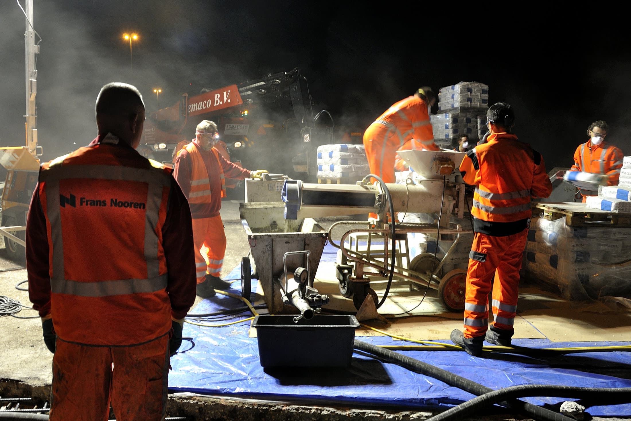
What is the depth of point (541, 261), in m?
4.82
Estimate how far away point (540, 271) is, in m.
4.89
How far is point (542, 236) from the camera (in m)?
4.74
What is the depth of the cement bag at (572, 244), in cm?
430.9
